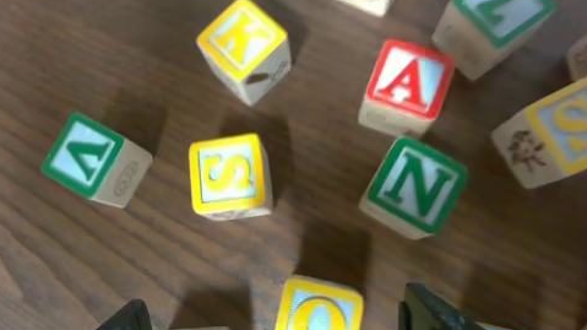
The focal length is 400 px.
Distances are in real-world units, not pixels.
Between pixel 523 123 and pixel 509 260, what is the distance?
5.8 centimetres

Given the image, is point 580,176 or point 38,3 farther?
point 38,3

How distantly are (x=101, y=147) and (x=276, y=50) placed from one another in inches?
3.40

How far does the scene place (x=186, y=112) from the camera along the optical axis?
0.658 feet

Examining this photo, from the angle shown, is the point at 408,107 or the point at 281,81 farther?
the point at 281,81

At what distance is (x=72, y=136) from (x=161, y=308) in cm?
8.7

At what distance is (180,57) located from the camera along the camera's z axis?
0.208 metres

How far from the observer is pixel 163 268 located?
182mm

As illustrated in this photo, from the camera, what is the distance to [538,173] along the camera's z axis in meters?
0.167

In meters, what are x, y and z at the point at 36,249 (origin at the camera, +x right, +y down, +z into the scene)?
(-0.129, 0.042, 0.188)

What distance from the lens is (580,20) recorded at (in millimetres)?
199

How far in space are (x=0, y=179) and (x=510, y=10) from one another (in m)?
0.254

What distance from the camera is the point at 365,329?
0.171 m

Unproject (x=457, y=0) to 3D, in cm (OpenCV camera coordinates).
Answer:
(6.8, -6.8, 17.3)

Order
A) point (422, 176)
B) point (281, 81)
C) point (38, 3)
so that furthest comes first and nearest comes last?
point (38, 3) > point (281, 81) > point (422, 176)

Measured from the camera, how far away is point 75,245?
0.614 feet

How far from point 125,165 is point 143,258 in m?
0.046

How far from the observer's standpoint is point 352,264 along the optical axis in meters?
0.178

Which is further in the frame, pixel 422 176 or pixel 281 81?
pixel 281 81

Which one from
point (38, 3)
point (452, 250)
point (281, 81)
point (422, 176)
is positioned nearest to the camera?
point (422, 176)

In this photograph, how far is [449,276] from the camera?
0.572ft

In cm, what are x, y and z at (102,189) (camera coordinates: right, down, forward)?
(-8.2, 1.0, 16.4)

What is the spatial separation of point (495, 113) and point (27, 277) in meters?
0.238
